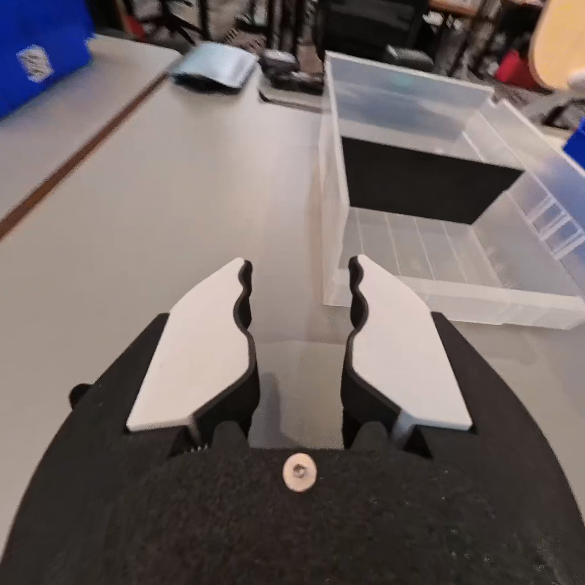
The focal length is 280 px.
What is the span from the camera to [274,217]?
0.931ft

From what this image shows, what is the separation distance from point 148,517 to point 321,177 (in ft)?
1.028

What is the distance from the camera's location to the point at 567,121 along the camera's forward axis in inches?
101.12

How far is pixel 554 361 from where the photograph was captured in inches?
8.83

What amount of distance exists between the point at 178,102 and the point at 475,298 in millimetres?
468

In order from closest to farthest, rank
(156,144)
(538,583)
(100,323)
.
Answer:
(538,583), (100,323), (156,144)

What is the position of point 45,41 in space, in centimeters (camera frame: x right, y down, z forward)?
(-31.5, -32.3, 35.3)

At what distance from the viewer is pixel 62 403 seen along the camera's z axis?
17.0 centimetres

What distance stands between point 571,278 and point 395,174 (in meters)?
0.170

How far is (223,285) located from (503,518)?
0.305ft

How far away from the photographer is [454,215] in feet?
1.005

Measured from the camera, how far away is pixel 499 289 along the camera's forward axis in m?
0.193

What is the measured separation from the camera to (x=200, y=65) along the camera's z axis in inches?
17.50

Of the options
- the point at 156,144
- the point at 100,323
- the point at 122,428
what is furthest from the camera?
the point at 156,144

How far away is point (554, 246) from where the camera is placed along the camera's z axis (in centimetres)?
22.8

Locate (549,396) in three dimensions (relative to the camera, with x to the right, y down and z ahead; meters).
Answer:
(0.196, 0.078, 0.207)

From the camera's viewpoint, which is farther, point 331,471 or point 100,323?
point 100,323

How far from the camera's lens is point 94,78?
0.423m

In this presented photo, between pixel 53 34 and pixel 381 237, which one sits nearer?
pixel 381 237

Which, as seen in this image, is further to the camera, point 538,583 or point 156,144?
point 156,144

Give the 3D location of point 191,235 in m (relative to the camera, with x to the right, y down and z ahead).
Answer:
(-0.092, -0.054, 0.256)

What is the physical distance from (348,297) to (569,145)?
1.268ft

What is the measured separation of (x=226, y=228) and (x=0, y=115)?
311 millimetres
